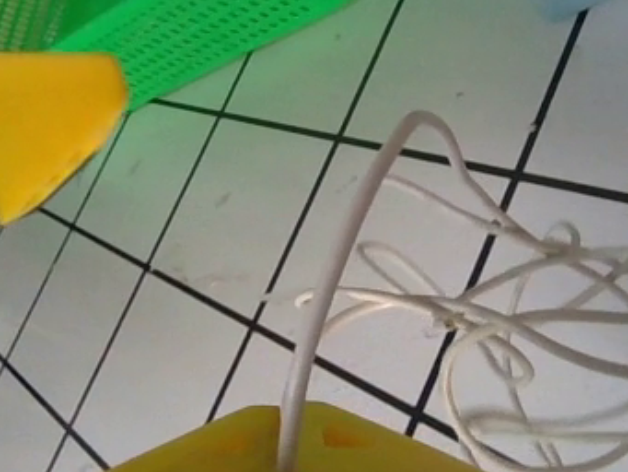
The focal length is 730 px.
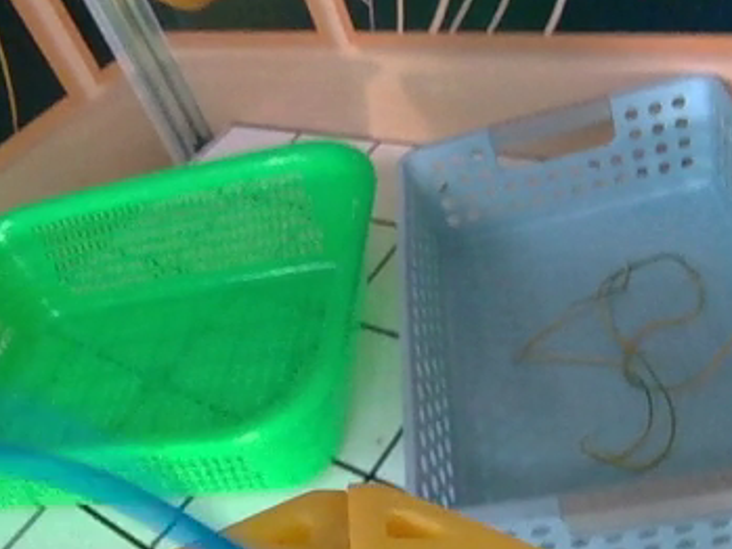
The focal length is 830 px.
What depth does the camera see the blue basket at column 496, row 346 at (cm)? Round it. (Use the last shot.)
52 centimetres
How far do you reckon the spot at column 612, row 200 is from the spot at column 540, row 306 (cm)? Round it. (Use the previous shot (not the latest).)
5 centimetres
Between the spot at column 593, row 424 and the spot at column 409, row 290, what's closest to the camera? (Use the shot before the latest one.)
the spot at column 593, row 424
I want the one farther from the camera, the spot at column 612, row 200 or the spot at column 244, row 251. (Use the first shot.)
the spot at column 244, row 251
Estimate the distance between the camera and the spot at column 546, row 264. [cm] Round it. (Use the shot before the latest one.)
27 centimetres
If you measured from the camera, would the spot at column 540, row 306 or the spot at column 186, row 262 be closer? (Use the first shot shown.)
the spot at column 540, row 306
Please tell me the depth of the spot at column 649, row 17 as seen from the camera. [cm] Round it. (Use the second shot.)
52 centimetres
